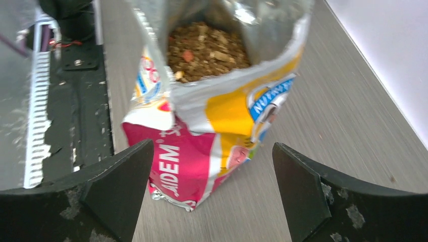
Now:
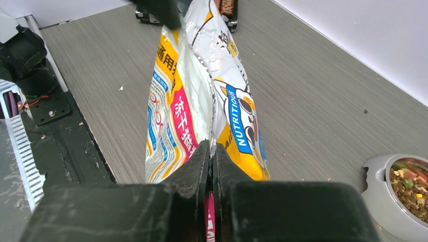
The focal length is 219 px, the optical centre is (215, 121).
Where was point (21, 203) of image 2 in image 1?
[20, 141]
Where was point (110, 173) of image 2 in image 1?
[112, 144]
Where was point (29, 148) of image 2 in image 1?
[45, 89]
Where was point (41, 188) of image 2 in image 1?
[42, 133]
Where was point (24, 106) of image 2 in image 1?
[56, 45]
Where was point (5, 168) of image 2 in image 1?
[18, 101]
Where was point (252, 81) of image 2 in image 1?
[286, 102]
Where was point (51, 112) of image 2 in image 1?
[78, 61]
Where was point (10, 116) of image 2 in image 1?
[39, 50]
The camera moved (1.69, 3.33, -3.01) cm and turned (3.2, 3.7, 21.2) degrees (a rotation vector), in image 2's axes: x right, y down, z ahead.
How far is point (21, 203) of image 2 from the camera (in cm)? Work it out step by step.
Same point in image 1: (20, 141)
Lens distortion: small
With the camera's turn undone = (20, 141) rotated by (-3.2, -3.7, -21.2) degrees = (15, 232)
Parallax in y = 232 - 203 = 29 px
Pixels from centre = 232 - 121 = 111 px
Depth = (focal length * move down - pixels from centre * move ahead) / parallax = (219 * 3.33 - 111 * (-3.01)) / 29 = (729.27 - (-334.11)) / 29 = 1063.38 / 29 = 36.7 cm
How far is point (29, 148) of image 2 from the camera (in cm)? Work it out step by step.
Same point in image 1: (45, 89)
Lens distortion: small
With the camera's turn undone = (45, 89) rotated by (-3.2, -3.7, -21.2) degrees = (23, 169)
Parallax in y = 169 - 148 = 21 px
Pixels from centre = 169 - 121 = 48 px
Depth = (focal length * move down - pixels from centre * move ahead) / parallax = (219 * 3.33 - 48 * (-3.01)) / 21 = (729.27 - (-144.48)) / 21 = 873.75 / 21 = 41.6 cm
